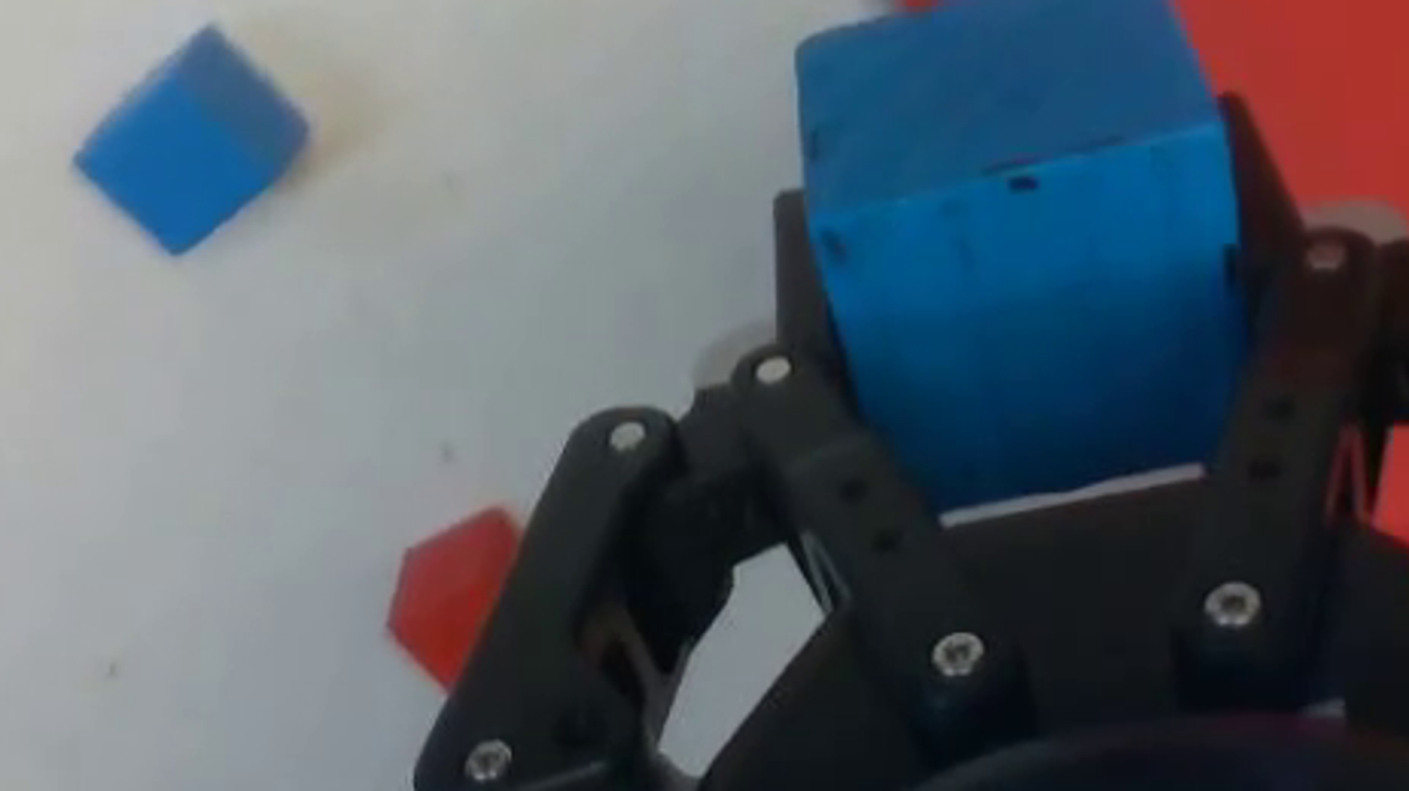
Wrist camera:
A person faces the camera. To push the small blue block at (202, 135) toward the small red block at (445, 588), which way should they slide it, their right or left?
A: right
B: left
B

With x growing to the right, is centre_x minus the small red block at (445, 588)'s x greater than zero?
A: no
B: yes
B

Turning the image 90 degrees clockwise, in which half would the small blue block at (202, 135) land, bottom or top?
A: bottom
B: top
B

